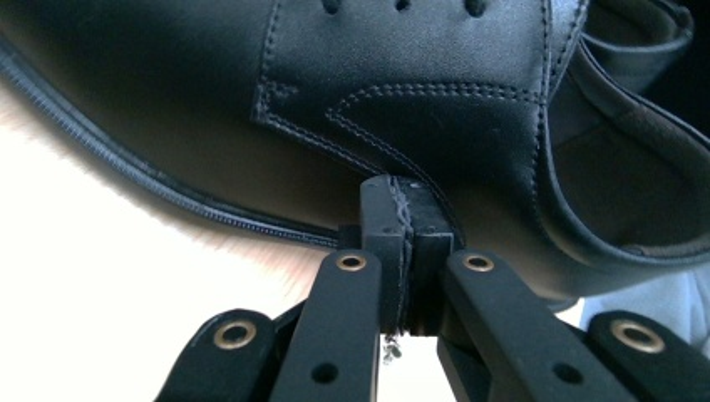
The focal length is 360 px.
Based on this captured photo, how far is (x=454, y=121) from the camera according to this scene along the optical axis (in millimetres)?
95

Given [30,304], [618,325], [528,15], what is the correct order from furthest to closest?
[30,304] > [528,15] > [618,325]

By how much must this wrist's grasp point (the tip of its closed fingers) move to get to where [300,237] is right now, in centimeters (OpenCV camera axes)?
(-3.1, 0.7, 2.9)

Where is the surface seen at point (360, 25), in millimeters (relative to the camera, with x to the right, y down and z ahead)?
(1, -44, 91)

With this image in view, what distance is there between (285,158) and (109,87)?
0.068m

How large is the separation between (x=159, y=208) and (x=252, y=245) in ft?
0.118

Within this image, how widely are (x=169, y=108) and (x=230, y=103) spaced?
36mm

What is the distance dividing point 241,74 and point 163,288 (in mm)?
81

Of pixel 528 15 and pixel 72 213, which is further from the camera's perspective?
pixel 72 213

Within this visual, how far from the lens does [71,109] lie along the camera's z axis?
125mm

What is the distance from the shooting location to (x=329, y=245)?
0.142 m

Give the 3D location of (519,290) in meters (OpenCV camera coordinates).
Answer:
(0.030, 0.016, 0.067)

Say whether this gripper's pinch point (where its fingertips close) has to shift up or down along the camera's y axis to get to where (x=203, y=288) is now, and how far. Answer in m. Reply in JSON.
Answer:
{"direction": "down", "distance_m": 0.024}

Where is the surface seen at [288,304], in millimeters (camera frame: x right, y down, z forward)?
(-26, 40, 142)

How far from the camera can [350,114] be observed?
0.096m

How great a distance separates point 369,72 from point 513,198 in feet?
0.171

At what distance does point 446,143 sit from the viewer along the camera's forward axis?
9.7 centimetres

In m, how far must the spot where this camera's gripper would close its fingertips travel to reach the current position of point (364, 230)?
0.031

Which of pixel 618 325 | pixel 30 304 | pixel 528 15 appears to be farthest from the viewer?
pixel 30 304

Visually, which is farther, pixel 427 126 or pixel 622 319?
pixel 427 126

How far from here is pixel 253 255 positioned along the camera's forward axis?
14.2 cm

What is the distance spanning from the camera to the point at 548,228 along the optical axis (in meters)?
0.105

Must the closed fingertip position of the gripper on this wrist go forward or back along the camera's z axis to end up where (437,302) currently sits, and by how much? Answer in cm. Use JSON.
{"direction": "back", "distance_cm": 2.4}

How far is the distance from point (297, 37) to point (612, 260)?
0.359ft

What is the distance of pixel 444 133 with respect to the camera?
9.6 cm

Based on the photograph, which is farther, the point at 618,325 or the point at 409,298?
the point at 409,298

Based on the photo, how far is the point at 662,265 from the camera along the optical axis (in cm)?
10.6
